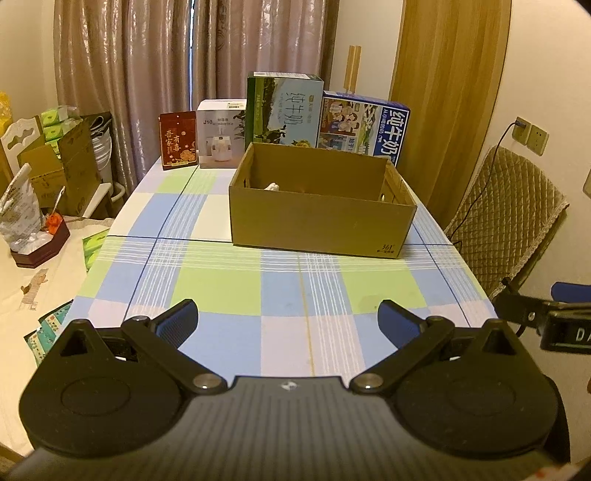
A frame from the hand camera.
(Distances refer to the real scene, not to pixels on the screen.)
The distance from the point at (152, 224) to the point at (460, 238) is forty-four inches.
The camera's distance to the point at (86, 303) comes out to fifteen inches.
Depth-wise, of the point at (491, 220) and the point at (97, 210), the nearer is the point at (491, 220).
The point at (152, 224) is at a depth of twenty-two inches.
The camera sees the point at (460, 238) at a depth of forty inches.
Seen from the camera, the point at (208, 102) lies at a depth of twenty-seven inches.
